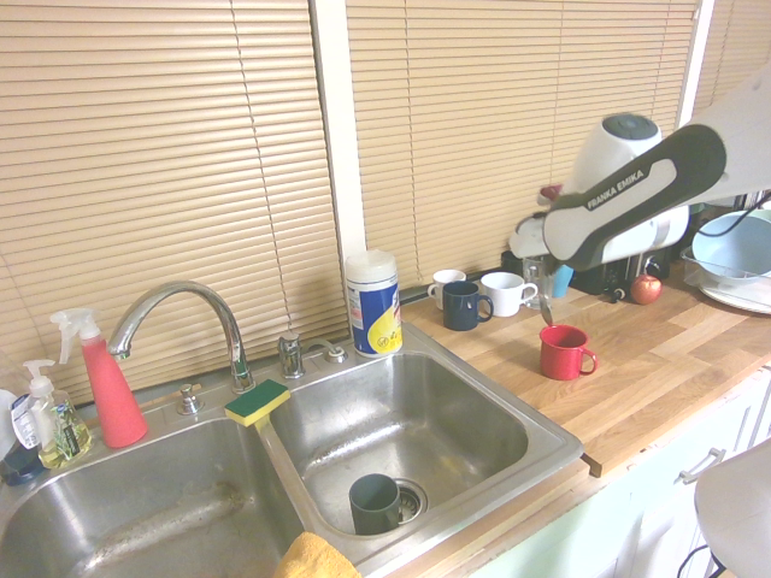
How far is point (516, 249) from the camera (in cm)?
78.7
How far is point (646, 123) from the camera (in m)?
0.608
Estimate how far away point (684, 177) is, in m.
0.447
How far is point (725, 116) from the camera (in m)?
0.422
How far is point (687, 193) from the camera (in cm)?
45.0
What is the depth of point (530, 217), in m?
0.737
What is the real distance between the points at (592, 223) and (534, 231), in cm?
18.7
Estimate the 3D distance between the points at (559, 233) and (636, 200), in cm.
11.5
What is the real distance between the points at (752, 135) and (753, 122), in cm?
1.1
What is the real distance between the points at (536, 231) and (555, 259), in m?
0.124
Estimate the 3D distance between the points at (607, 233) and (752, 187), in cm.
13.9
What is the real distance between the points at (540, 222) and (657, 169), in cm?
28.2
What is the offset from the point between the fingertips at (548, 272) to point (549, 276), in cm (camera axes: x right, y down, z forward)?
-0.2, 0.7, -1.2
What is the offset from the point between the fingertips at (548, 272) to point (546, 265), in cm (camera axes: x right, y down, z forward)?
-1.2, -1.3, -2.1
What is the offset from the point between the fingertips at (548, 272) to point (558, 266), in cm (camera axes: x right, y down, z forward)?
0.5, -1.0, -3.7
